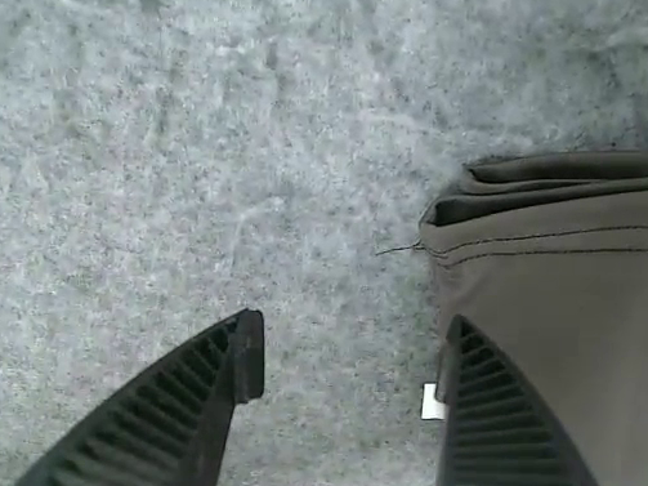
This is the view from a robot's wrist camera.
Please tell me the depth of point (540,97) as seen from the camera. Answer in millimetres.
191 mm.
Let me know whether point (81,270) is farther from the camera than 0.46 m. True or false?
False.
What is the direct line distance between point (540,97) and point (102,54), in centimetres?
14.2 cm.
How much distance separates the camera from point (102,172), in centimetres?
20.1 cm.
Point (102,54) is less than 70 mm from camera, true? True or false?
False.
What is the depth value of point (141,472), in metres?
0.085 m.
